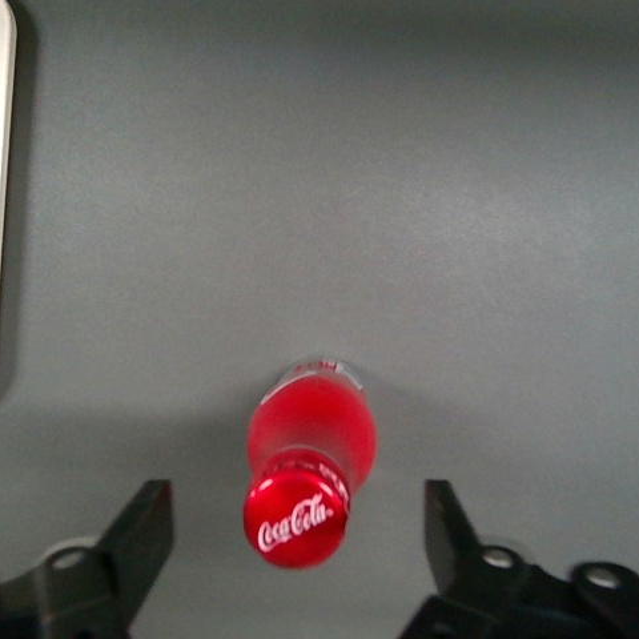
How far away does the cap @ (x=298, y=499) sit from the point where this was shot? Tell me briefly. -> About 13.6 cm.
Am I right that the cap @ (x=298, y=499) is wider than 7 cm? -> no
